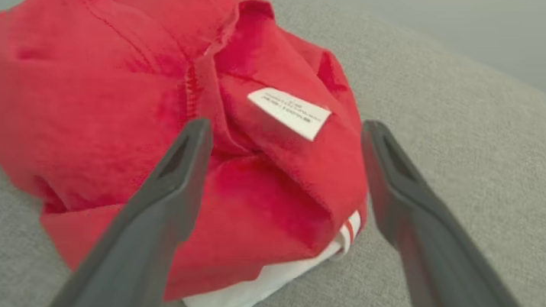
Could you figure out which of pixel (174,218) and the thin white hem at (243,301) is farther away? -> the thin white hem at (243,301)
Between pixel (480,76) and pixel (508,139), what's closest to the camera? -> pixel (508,139)
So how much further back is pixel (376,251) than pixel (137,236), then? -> 115 mm
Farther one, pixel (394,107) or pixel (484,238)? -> pixel (394,107)
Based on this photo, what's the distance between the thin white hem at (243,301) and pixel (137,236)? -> 101 mm
